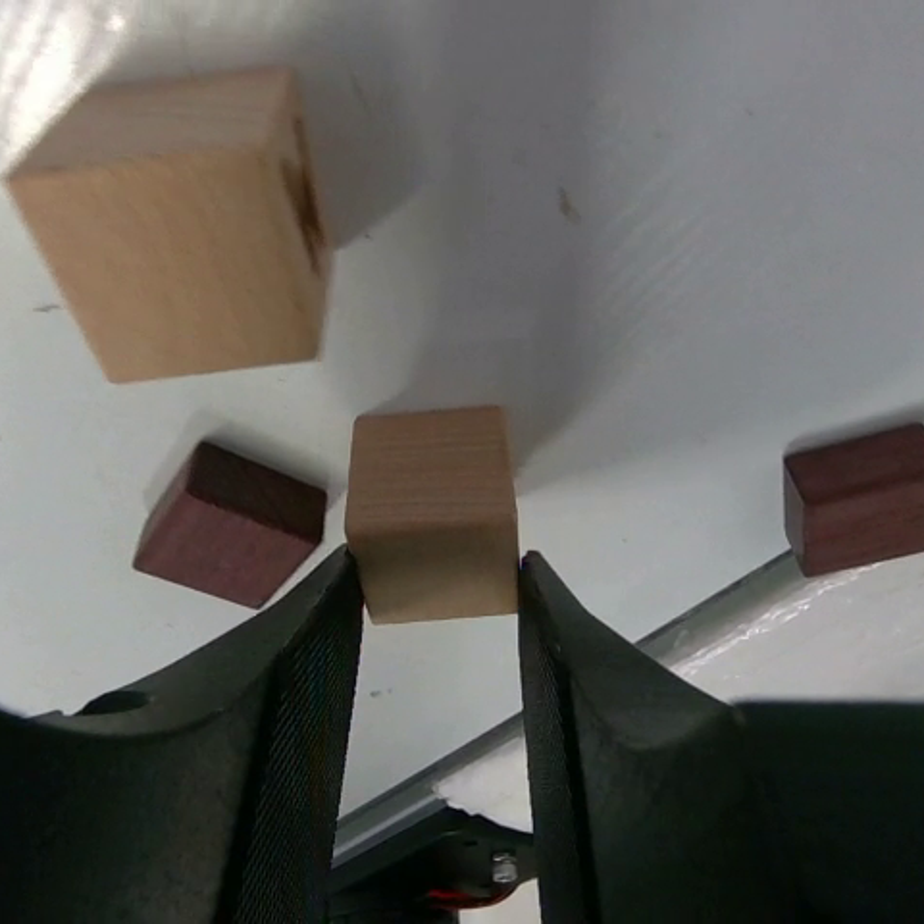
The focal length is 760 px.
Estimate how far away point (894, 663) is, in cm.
22.4
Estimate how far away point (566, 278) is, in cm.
12.9
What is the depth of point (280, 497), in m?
0.16
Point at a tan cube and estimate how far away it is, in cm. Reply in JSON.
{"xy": [166, 197], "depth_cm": 8.6}
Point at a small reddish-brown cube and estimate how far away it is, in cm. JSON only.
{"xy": [233, 524], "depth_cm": 14.9}
